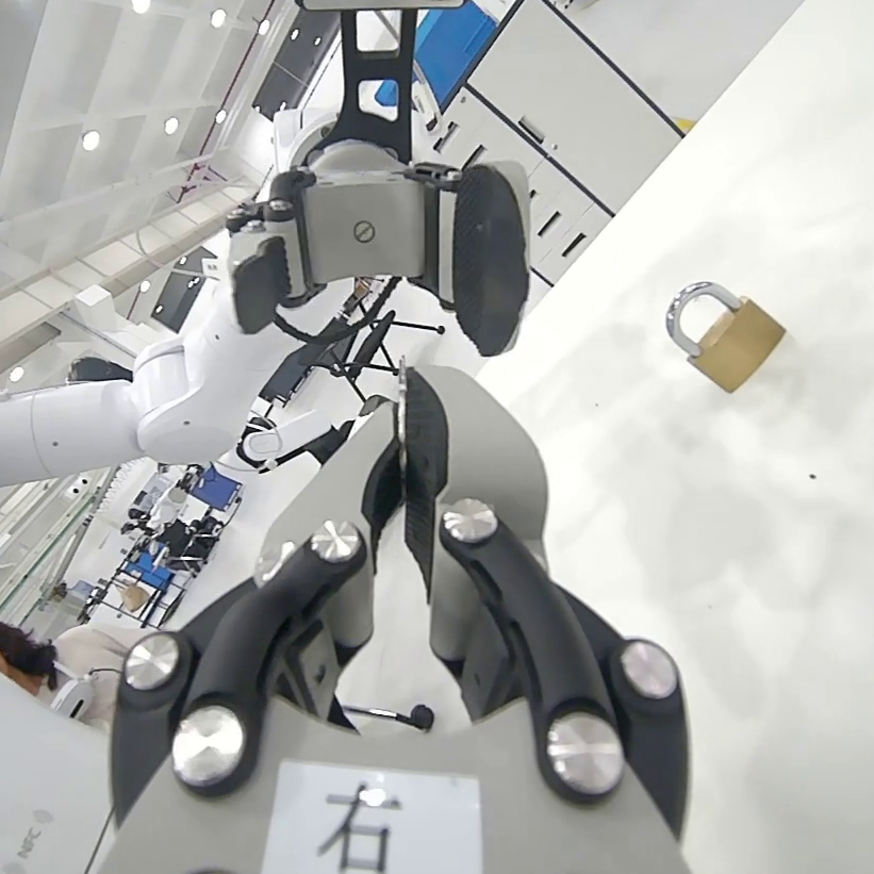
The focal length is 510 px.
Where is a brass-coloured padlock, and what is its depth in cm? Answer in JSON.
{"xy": [731, 339], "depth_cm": 26.3}
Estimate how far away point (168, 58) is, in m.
4.806
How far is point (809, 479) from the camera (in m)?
0.212
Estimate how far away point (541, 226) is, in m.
2.193
